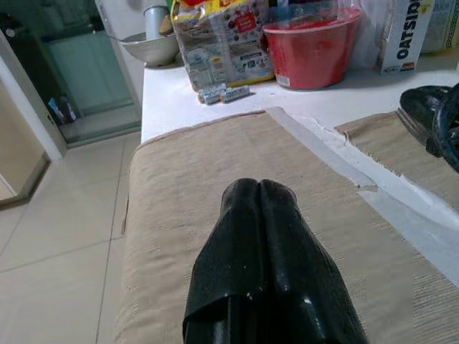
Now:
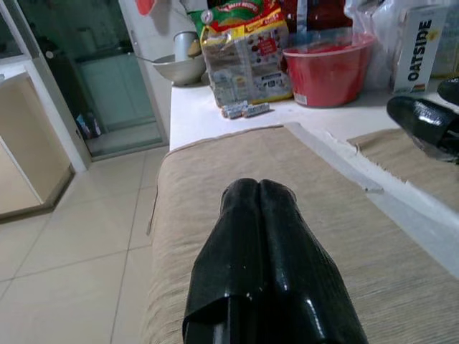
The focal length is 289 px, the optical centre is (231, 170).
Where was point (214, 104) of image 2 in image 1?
[190, 88]
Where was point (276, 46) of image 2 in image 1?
[255, 21]
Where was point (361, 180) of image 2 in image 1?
[352, 174]
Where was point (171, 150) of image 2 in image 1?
[143, 142]
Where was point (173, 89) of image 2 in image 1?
[145, 71]
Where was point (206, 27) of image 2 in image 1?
[177, 1]
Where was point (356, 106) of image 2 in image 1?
[342, 88]
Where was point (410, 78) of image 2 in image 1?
[399, 56]
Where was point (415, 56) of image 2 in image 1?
[405, 31]
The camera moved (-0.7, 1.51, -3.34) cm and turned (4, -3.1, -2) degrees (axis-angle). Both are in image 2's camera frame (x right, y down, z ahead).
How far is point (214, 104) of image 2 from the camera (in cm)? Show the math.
Match in image 1: (190, 88)
Lens distortion: small
Corrected for the turn = (190, 88) rotated by (-4, 3.1, 2) degrees = (209, 109)
Disparity in x = 209 - 214 = -5 px, too small to triangulate
Estimated depth ≈ 56.0 cm
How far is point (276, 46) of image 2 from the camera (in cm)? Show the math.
Match in image 1: (255, 21)
Lens distortion: small
Corrected for the turn = (255, 21) rotated by (-4, 3.1, 2) degrees = (275, 46)
Disparity in x = 275 - 276 = -1 px, too small to triangulate
Estimated depth ≈ 47.5 cm
